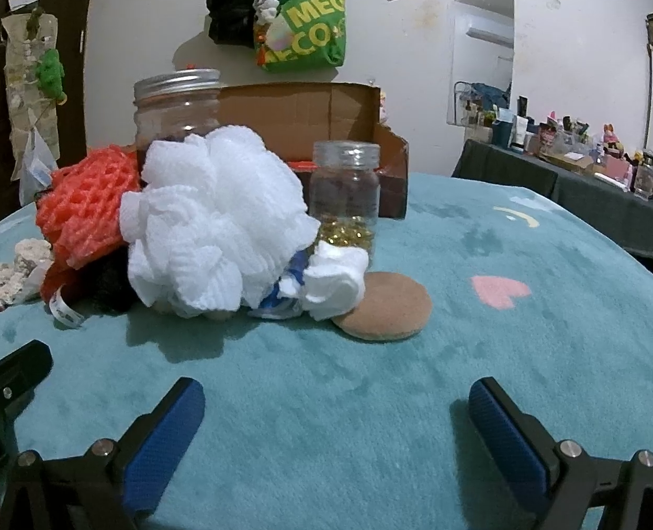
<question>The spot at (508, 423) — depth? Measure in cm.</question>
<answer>Estimated at 7.4 centimeters.</answer>
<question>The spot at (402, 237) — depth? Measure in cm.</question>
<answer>Estimated at 26.4 centimeters.</answer>
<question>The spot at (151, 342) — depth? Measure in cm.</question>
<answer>Estimated at 14.0 centimeters.</answer>
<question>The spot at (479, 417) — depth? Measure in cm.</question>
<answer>Estimated at 9.6 centimeters.</answer>
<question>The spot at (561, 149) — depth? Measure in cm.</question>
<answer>Estimated at 93.1 centimeters.</answer>
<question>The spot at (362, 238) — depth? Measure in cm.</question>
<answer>Estimated at 19.7 centimeters.</answer>
